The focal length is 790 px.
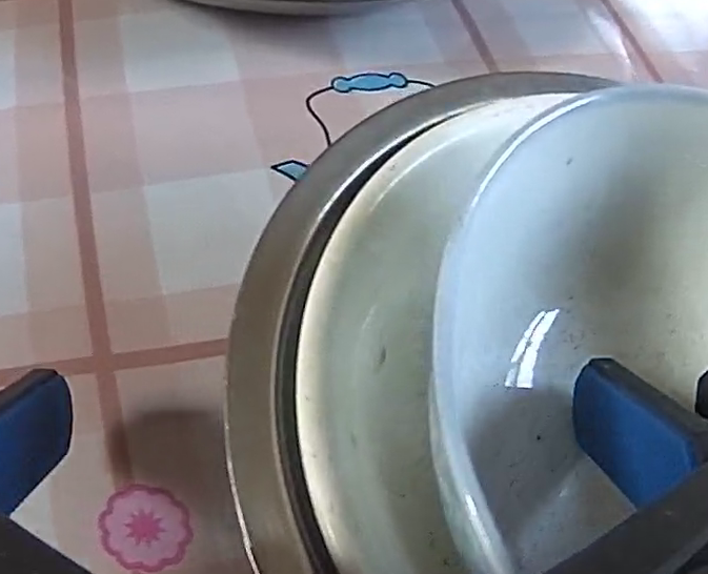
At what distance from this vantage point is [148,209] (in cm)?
19.0

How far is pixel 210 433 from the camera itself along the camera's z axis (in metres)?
0.17

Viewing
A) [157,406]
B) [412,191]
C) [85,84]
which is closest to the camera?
[412,191]

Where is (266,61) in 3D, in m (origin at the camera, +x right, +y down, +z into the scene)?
(-0.025, -0.066, 0.222)

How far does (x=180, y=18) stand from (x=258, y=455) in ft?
0.51

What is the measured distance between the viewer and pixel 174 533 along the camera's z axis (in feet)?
0.50

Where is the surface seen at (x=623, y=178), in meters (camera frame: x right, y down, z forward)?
(0.053, -0.021, 0.148)

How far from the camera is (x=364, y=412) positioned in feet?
0.38

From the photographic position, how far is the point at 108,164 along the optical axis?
19.4 centimetres

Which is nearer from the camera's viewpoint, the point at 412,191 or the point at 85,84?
the point at 412,191

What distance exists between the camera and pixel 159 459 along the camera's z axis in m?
0.16

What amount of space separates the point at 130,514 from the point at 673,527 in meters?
0.11

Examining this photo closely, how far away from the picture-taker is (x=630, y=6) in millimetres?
273

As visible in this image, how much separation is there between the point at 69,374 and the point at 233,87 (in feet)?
0.31

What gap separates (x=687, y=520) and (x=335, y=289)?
7.1 cm

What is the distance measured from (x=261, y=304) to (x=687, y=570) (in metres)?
0.08

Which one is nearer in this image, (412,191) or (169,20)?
(412,191)

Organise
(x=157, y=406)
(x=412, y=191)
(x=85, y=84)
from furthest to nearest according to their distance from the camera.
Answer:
(x=85, y=84) → (x=157, y=406) → (x=412, y=191)

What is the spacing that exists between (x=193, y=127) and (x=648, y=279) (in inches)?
4.83

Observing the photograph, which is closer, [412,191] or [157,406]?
[412,191]

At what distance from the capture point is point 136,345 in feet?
0.56

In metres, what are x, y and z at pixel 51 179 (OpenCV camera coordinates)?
(-0.077, -0.026, 0.188)

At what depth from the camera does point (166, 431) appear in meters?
0.16
